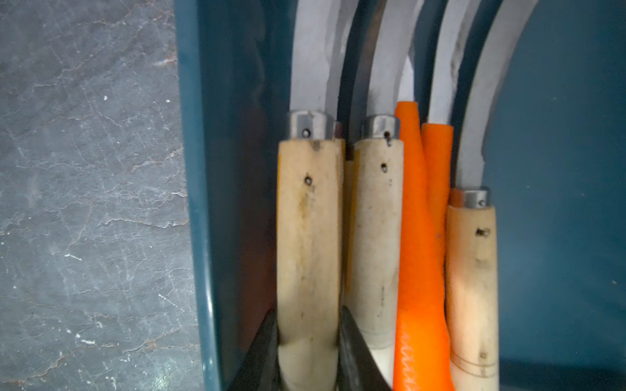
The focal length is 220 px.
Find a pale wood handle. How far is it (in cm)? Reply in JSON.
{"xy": [309, 160], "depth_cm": 6.8}
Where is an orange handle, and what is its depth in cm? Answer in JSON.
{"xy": [422, 341], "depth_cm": 10.2}
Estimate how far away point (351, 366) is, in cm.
6.5
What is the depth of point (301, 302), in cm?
7.1
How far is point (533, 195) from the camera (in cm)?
11.9
